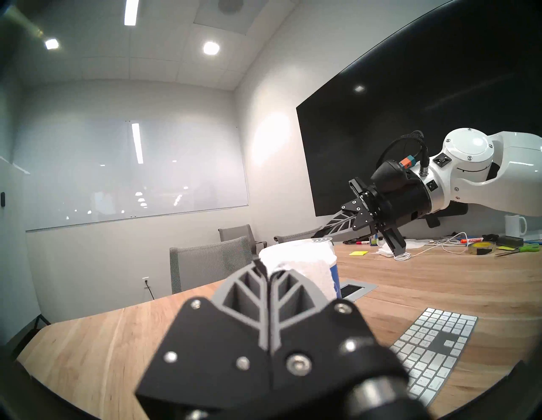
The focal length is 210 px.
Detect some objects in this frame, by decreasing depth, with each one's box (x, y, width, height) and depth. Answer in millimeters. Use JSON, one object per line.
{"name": "gray mesh chair", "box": [218, 224, 49, 32], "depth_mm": 2717}
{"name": "whiteboard", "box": [15, 114, 233, 116], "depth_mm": 2029}
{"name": "gray mesh chair", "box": [170, 236, 82, 58], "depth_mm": 1105}
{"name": "white cable", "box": [394, 232, 74, 29], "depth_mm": 868}
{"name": "white keyboard", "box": [390, 308, 88, 98], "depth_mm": 267}
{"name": "white and blue container", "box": [259, 238, 82, 60], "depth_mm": 251}

